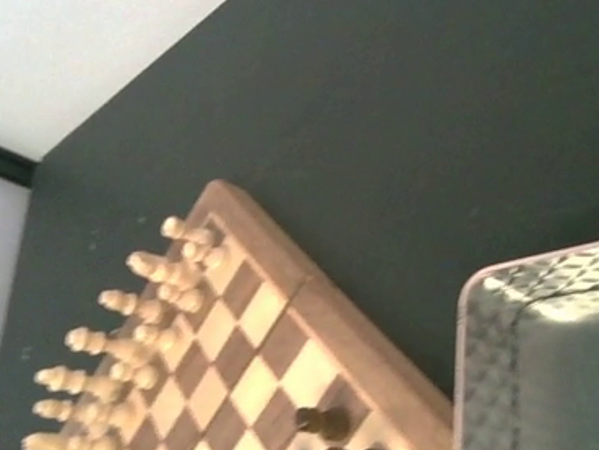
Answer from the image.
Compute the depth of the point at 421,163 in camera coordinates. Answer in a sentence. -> The range from the camera to the point at 421,163 is 352mm.
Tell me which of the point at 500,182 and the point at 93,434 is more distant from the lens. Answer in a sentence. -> Of the point at 500,182 and the point at 93,434, the one sitting further away is the point at 93,434.
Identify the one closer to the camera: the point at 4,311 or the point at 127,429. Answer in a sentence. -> Measured from the camera, the closer of the point at 4,311 and the point at 127,429 is the point at 127,429.
